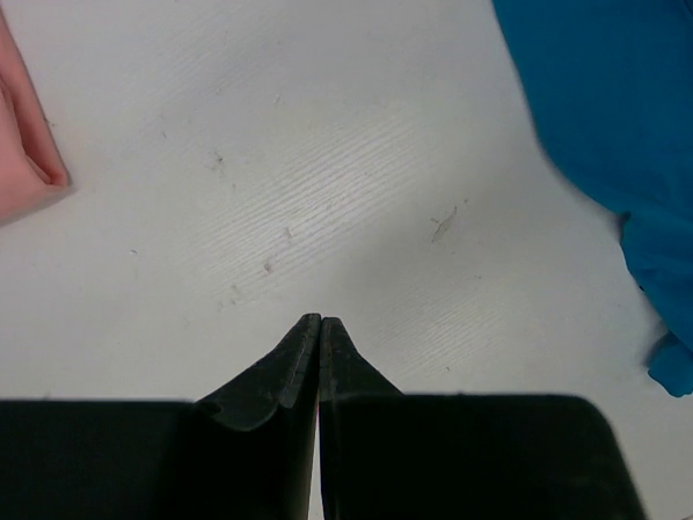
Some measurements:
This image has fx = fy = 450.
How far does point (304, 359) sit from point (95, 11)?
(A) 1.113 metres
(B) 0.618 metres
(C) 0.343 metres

(C) 0.343 metres

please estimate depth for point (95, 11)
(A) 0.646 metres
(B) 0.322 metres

(B) 0.322 metres

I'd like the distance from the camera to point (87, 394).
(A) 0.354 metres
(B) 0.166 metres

(A) 0.354 metres

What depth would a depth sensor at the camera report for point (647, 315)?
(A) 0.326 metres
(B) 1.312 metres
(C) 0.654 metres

(A) 0.326 metres

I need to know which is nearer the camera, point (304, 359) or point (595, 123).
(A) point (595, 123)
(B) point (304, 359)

(B) point (304, 359)

